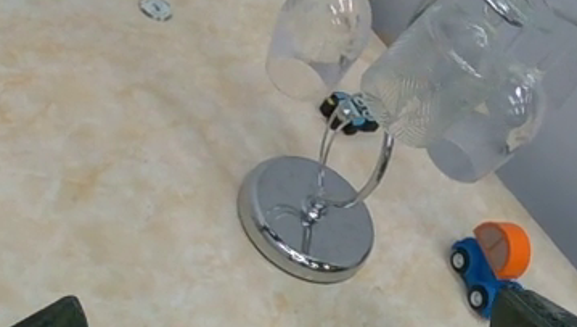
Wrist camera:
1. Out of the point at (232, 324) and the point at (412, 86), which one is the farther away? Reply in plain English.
It's the point at (232, 324).
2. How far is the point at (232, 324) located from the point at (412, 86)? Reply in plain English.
Around 10.6 in.
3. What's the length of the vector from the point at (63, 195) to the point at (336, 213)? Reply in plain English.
~10.5 in
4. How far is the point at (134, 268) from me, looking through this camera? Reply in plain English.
About 22.9 in.
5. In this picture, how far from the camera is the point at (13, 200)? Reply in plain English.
Estimated at 22.6 in.
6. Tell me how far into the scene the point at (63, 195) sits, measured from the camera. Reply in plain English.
Its depth is about 23.6 in.
